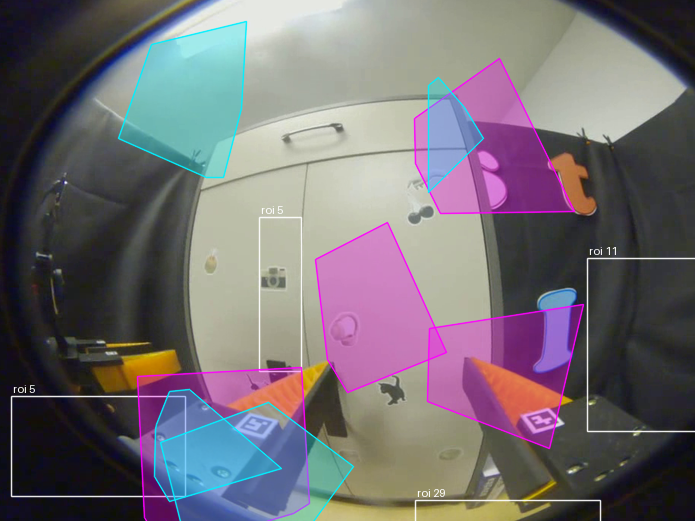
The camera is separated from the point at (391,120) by 371 mm.
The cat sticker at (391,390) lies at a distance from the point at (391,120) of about 498 mm.
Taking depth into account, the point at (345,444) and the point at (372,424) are 75 mm apart.
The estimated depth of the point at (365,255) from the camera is 328 mm.
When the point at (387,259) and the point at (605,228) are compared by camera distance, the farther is the point at (605,228).
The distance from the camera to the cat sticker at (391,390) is 289 mm.
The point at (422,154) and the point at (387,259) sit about 200 mm from each other.
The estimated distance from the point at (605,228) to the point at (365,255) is 804 mm.
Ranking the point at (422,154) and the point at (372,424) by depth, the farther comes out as the point at (422,154).
